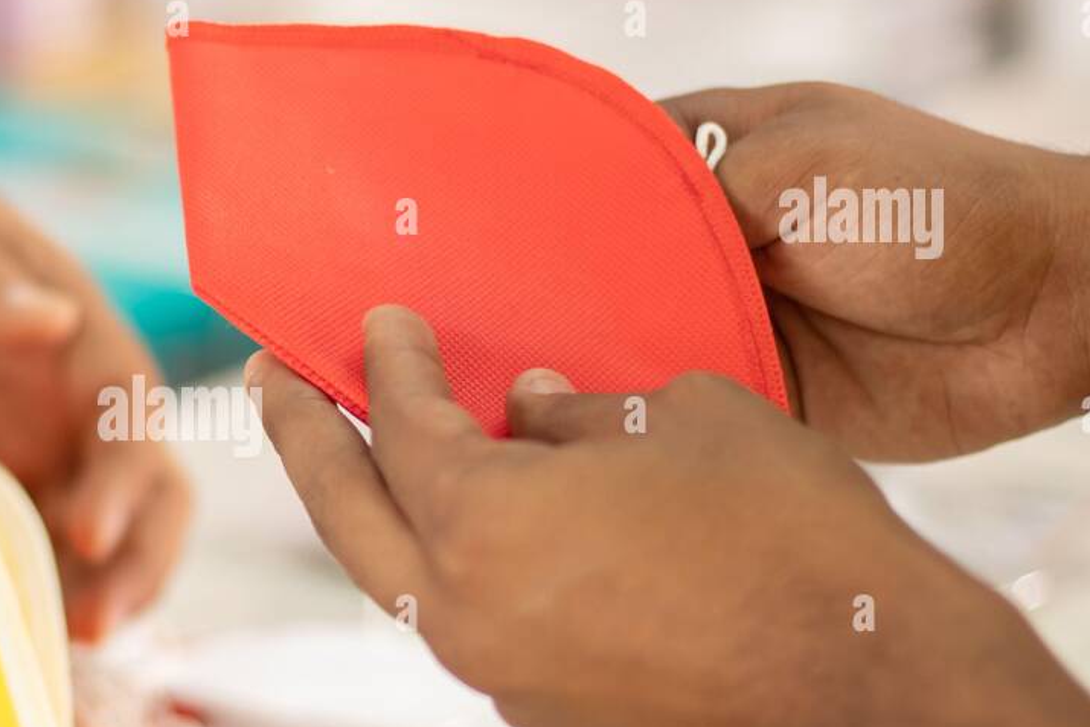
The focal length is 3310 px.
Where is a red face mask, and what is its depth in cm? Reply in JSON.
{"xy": [455, 214], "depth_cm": 64.2}
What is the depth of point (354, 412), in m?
0.62
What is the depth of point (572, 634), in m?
0.56
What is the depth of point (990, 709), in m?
0.54
